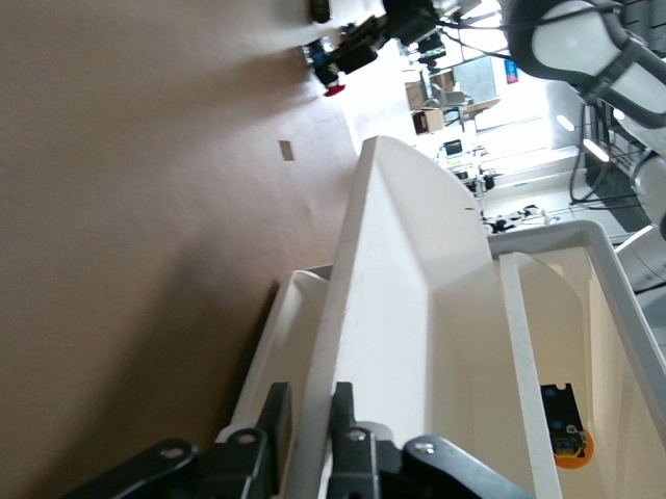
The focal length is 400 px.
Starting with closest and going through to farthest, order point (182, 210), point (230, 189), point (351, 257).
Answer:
point (351, 257)
point (182, 210)
point (230, 189)

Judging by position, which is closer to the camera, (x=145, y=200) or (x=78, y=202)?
(x=78, y=202)

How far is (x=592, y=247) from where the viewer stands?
304 mm

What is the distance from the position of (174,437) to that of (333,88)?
53.2 cm

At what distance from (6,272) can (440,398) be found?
283mm

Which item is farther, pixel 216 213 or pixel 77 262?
pixel 216 213

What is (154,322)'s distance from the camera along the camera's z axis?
26.1 centimetres

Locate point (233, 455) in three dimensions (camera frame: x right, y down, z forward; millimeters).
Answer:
(-28, 55, 109)

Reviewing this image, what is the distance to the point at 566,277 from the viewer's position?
1.128 ft

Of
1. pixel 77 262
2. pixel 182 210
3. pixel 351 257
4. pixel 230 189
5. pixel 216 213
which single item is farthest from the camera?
pixel 230 189

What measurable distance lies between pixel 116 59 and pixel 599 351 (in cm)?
43.3

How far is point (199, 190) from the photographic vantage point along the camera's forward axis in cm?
32.1

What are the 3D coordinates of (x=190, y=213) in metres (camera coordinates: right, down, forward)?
(-0.111, -0.031, 0.308)

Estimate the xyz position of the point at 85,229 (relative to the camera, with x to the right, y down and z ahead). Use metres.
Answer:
(-0.142, -0.014, 0.227)

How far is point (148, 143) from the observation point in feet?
0.917

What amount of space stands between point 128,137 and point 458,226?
0.251 metres

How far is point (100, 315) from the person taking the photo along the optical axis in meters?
0.227

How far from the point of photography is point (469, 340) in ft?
1.228

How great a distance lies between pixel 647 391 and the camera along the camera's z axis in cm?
22.9

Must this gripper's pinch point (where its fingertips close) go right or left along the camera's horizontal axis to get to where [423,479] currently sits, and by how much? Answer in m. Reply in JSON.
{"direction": "right", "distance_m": 0.032}

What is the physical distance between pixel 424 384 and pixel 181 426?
0.169 metres

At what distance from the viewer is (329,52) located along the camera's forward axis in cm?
58.9

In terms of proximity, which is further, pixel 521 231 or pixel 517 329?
pixel 521 231

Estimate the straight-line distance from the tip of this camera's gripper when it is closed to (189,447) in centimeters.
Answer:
6.0

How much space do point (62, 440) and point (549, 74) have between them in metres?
0.574

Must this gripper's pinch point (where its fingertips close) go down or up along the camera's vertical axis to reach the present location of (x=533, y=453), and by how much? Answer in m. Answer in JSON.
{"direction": "down", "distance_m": 0.050}

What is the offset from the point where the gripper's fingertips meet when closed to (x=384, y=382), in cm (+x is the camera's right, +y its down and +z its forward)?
(3.9, 1.3, 7.3)
